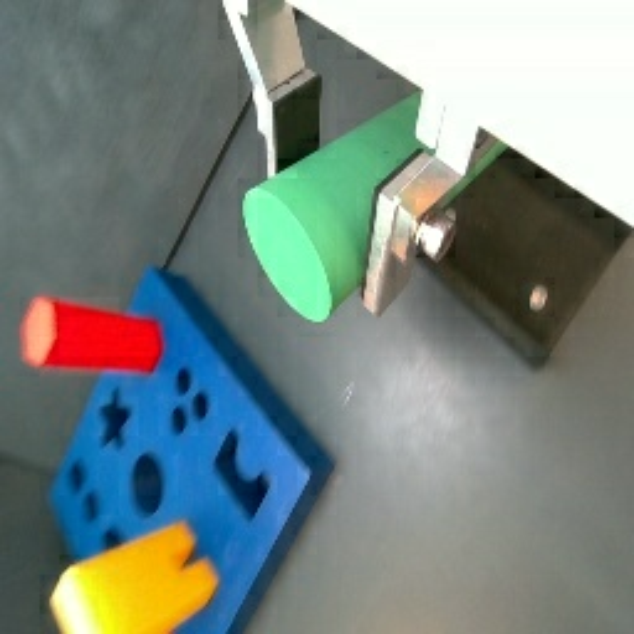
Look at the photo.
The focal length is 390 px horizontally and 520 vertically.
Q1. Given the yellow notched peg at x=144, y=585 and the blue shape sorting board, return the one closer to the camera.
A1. the yellow notched peg

